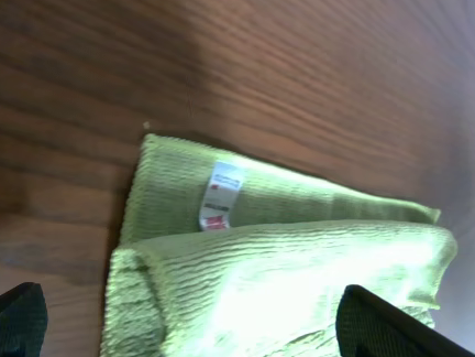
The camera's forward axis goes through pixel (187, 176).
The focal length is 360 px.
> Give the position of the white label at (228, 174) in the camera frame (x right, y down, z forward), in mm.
(19, -1, 175)
